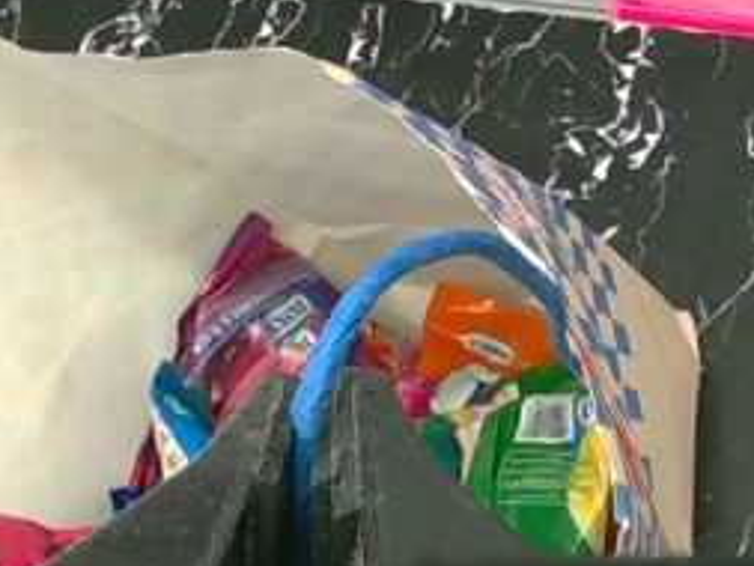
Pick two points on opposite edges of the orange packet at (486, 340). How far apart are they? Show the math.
Actual size ≈ 6.1 cm
Endpoints: (423, 327), (554, 355)
Size in pixels = √((554 − 423)² + (355 − 327)²) = 134 px
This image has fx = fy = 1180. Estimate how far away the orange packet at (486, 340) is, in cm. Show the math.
Depth = focal length × actual size ÷ size in pixels = 1180 × 6.1 ÷ 134 = 53.7 cm
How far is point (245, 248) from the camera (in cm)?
50.4
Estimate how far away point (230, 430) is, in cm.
12.3
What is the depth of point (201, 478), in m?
0.107
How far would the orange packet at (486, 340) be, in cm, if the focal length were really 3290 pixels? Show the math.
Depth = focal length × actual size ÷ size in pixels = 3290 × 6.1 ÷ 134 = 149.8 cm
